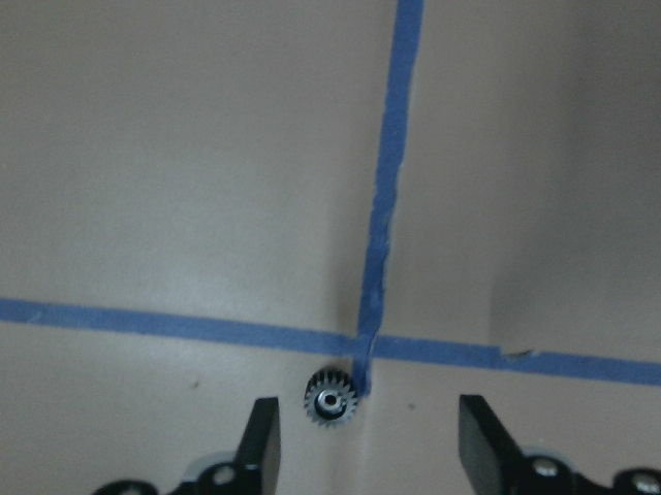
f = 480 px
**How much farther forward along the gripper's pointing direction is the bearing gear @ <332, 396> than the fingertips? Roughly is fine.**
Approximately 4cm.

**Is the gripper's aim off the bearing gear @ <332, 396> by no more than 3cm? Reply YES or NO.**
YES.

